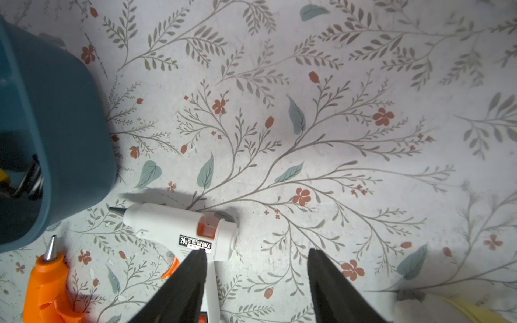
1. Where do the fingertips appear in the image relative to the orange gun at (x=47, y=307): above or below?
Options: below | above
above
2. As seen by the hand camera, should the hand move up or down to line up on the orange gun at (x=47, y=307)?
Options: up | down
down
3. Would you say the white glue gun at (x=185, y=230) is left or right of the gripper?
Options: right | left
left
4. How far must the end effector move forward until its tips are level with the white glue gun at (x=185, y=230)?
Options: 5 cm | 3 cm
5 cm
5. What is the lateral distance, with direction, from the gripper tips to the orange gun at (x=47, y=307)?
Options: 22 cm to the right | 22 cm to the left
22 cm to the left
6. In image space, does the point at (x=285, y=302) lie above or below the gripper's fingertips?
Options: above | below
below
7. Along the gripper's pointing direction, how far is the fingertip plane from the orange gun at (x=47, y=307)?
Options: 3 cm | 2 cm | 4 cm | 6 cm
4 cm
